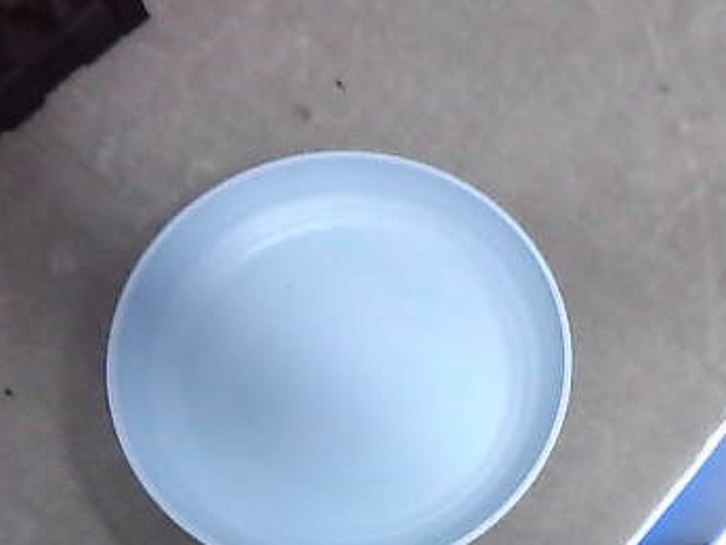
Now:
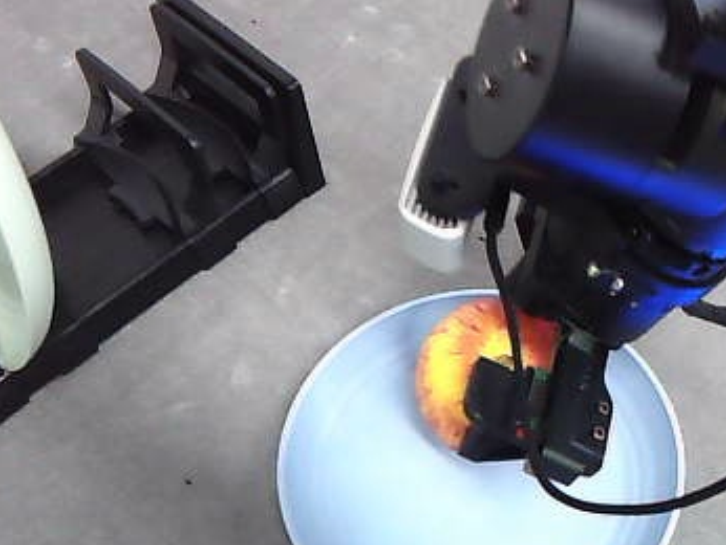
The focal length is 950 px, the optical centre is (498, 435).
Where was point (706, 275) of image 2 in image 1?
moved
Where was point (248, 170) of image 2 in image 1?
[48, 4]
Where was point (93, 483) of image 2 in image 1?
out of view
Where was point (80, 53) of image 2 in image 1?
out of view
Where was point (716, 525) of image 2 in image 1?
[607, 418]
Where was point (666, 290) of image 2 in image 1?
moved
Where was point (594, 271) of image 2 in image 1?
moved
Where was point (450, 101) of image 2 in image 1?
out of view
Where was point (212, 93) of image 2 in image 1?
out of view
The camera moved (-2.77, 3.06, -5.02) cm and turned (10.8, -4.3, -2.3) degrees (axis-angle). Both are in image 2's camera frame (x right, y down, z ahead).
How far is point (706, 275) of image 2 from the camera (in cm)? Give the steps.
Match in image 1: it moved, so can't triangulate
Estimated depth: about 33.9 cm
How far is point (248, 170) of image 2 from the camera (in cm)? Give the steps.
Match in image 1: (48, 4)
Lens distortion: small
With the camera's turn undone = (48, 4) rotated by (-10.8, 4.3, 2.3) degrees = (170, 200)
Parallax in x = 170 - 248 = -78 px
Pixels from centre = 170 - 498 = -328 px
Depth = (focal length * move right - pixels from centre * move ahead) / parallax = (950 * (-2.77) - (-328) * (-5.02)) / (-78) = (-2631.5 - 1646.56) / (-78) = -4278.06 / (-78) = 54.8 cm
